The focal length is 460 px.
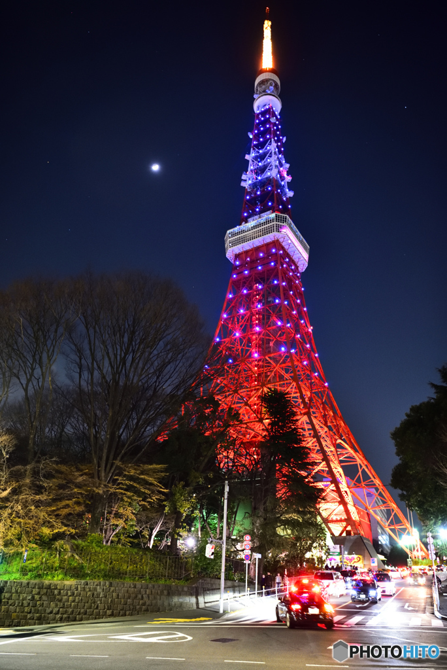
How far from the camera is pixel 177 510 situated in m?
22.8

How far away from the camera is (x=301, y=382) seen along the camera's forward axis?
42625 millimetres

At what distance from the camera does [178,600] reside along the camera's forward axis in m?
17.2

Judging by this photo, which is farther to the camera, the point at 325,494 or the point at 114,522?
the point at 325,494

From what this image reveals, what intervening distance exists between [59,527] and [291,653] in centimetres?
1136

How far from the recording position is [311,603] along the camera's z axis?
12125mm

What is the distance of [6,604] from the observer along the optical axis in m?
14.6

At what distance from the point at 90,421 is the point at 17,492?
3.82 meters

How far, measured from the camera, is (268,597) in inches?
865

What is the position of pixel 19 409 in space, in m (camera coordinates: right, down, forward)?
(-14.48, 5.28, 32.56)

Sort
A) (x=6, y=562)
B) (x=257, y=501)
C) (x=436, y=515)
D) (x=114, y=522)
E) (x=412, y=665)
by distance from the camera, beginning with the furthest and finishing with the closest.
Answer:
(x=257, y=501), (x=436, y=515), (x=114, y=522), (x=6, y=562), (x=412, y=665)

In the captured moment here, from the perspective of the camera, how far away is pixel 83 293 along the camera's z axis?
19.5 metres

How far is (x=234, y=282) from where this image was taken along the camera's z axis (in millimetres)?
55031

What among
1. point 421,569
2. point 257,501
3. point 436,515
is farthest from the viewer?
point 421,569

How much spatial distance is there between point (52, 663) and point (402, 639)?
7303mm

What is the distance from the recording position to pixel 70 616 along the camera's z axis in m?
14.9

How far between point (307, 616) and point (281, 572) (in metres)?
18.0

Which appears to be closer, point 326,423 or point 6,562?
point 6,562

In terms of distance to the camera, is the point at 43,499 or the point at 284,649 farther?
the point at 43,499

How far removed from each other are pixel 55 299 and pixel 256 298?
33610 mm

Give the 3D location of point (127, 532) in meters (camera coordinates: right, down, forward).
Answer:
(-4.41, 9.04, 20.94)

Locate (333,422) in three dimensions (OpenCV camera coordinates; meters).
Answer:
(10.54, 8.35, 43.81)

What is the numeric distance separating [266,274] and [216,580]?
3884 cm
